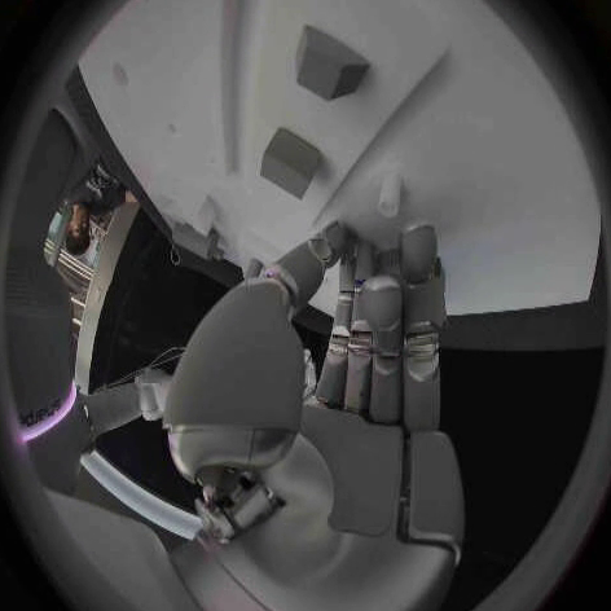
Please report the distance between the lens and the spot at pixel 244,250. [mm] About 197 mm.
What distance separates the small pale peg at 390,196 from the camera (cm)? About 6.7 cm.
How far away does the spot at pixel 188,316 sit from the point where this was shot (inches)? About 35.9 in.
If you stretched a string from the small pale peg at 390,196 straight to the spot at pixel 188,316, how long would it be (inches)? About 44.2 in.
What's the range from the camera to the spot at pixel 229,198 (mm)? About 136 mm.
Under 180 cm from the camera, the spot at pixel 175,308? Yes.
